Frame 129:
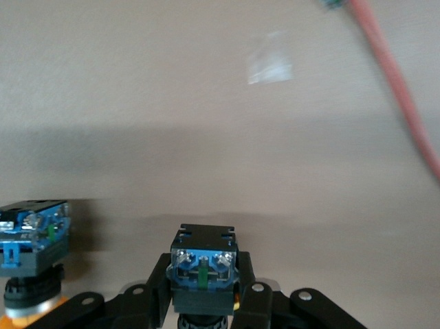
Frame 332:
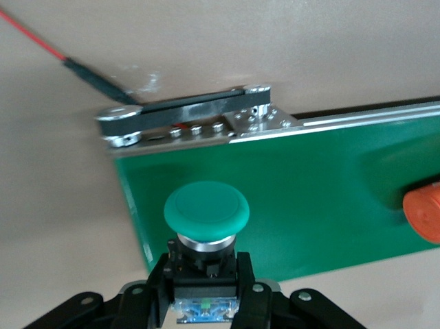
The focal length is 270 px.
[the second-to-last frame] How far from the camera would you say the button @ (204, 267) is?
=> 13.2cm.
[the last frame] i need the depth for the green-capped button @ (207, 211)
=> 13.0cm.
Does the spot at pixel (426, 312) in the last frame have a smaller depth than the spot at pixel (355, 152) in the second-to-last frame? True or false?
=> False.
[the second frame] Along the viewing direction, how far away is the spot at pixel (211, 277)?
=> 12.9cm.
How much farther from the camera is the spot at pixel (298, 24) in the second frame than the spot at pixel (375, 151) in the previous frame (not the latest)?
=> 4.0cm.
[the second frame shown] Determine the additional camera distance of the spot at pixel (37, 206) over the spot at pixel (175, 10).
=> 4.8cm.
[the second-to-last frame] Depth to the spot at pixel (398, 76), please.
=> 17.4cm.
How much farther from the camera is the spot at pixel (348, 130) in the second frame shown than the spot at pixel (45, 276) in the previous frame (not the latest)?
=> 2.7cm.
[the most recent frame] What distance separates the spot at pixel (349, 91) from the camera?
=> 26.0cm.
